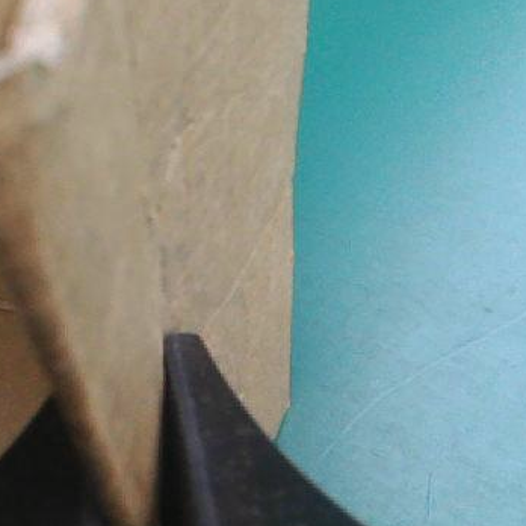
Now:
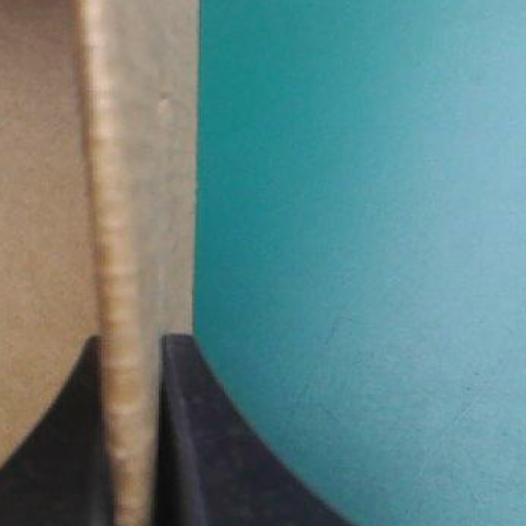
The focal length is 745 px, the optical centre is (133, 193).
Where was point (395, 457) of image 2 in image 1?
[342, 353]
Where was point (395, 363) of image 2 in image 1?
[402, 200]
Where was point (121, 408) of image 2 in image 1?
moved
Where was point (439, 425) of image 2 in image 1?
[444, 323]
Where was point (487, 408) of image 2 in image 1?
out of view
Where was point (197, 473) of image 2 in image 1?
on the gripper
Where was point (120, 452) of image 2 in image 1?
moved
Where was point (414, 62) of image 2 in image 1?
out of view
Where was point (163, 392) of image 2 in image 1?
on the gripper
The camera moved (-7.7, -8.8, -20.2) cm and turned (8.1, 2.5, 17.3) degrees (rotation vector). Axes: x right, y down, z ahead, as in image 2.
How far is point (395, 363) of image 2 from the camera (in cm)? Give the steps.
In image 1: (402, 200)
Lens distortion: small
Corrected for the turn = (402, 200) rotated by (-8.1, -2.5, -17.3) degrees = (373, 229)
Parallax in y = 229 - 363 = -134 px
Pixels from centre = 229 - 193 = 36 px
Depth = (focal length · move down - pixels from centre · move ahead) / parallax = (745 · (-8.8) - 36 · (-20.2)) / (-134) = (-6556 - (-727.2)) / (-134) = -5828.8 / (-134) = 43.5 cm
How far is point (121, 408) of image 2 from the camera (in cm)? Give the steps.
In image 1: it moved, so can't triangulate
Estimated depth ≈ 9.0 cm
